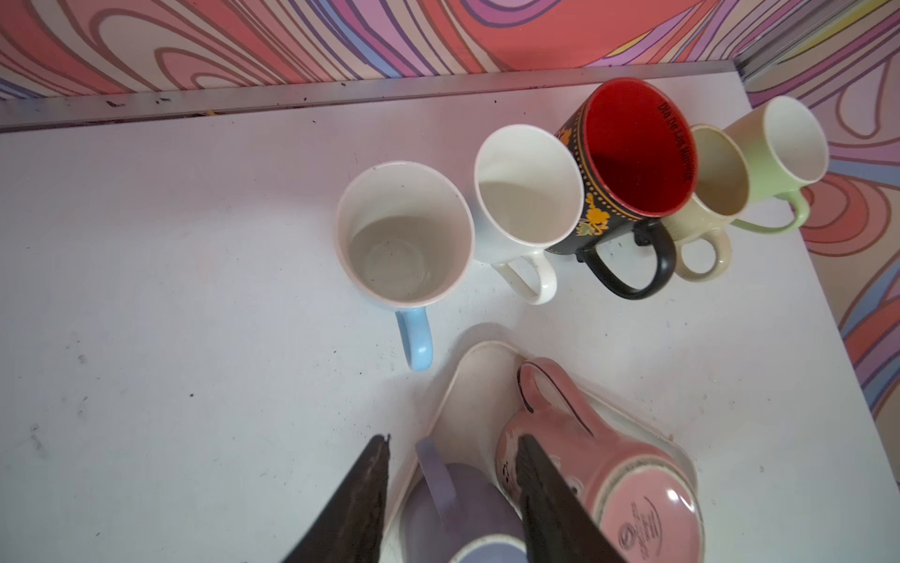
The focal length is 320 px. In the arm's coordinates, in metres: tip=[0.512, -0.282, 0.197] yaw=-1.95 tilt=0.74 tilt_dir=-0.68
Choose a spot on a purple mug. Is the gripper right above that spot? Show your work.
Purple mug: pixel (461, 524)
Where the gripper would land: (392, 393)
Gap right in the picture ≈ 0.036 m
Gap up in the picture ≈ -0.063 m
Picture right, in the arm's axes = (cos(yaw), sin(yaw)) = (cos(-1.95), sin(-1.95)) = (-0.370, -0.929)
Picture up, in the arm's axes = (-sin(yaw), cos(yaw)) = (0.929, -0.370)
Move = gap right × picture right + gap up × picture up = 0.036 × (-0.370, -0.929) + (-0.063) × (0.929, -0.370) = (-0.072, -0.010) m
Goal = tip + move = (0.512, -0.282) + (-0.072, -0.010) = (0.440, -0.292) m
Distance to move = √((-0.072)² + (-0.010)²) = 0.073 m
Lined up (within 0.02 m)? 0.073 ≥ 0.02, so no
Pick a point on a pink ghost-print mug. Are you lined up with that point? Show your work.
Pink ghost-print mug: pixel (629, 485)
Where the gripper would land: (392, 393)
Gap right in the picture ≈ 0.120 m
Gap up in the picture ≈ -0.038 m
Picture right, in the arm's axes = (cos(yaw), sin(yaw)) = (cos(-1.95), sin(-1.95)) = (-0.370, -0.929)
Picture up, in the arm's axes = (-sin(yaw), cos(yaw)) = (0.929, -0.370)
Move = gap right × picture right + gap up × picture up = 0.120 × (-0.370, -0.929) + (-0.038) × (0.929, -0.370) = (-0.080, -0.097) m
Goal = tip + move = (0.512, -0.282) + (-0.080, -0.097) = (0.432, -0.379) m
Distance to move = √((-0.080)² + (-0.097)²) = 0.126 m
Lined up (within 0.02 m)? 0.126 ≥ 0.02, so no
